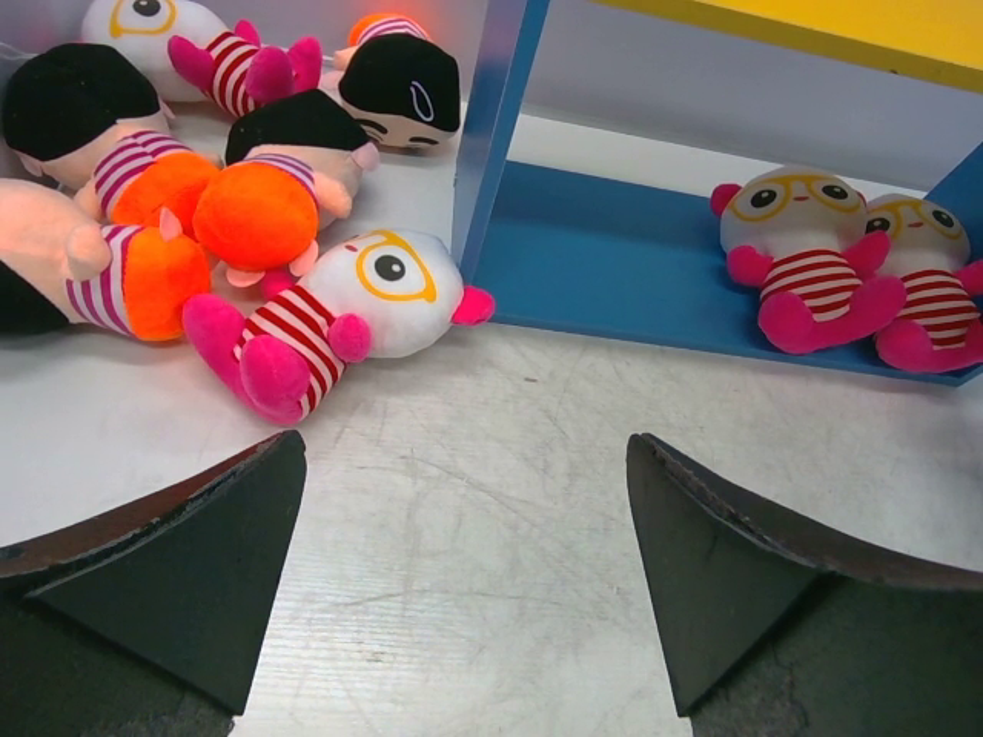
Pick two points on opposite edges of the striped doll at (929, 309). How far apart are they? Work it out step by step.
Real span ~ 16.4 cm
Opposite edges: (921, 200), (934, 372)
Span in pixels = sqrt((934 - 921)**2 + (372 - 200)**2) = 172 px
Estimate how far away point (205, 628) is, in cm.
9.7
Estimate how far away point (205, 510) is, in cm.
9.7
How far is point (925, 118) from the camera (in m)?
0.71
